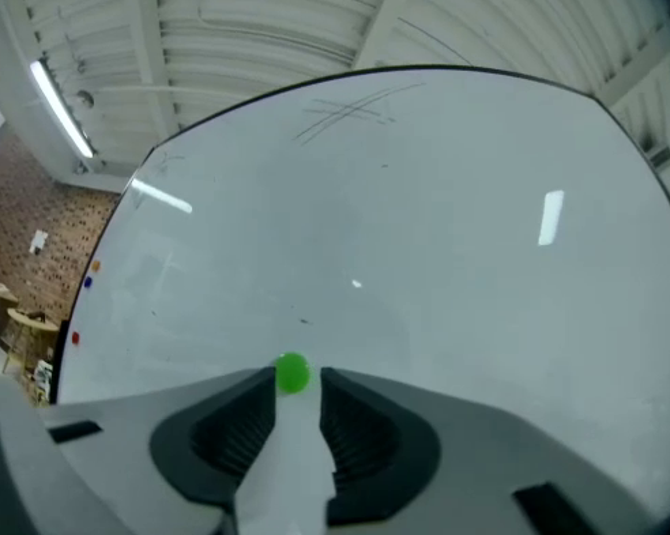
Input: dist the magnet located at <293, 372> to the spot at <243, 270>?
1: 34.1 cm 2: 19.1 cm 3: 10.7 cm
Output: 3
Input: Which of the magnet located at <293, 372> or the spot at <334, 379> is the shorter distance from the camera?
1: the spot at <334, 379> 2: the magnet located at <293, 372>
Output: 1
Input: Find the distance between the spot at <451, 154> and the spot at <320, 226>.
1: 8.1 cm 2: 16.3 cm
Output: 2
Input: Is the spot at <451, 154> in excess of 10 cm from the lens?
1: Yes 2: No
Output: 1
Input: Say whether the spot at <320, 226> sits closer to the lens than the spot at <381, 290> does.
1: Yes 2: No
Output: 2
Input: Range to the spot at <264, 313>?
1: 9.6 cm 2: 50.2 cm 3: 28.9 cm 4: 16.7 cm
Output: 4
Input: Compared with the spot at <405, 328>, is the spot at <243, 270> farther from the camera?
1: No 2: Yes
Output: 2
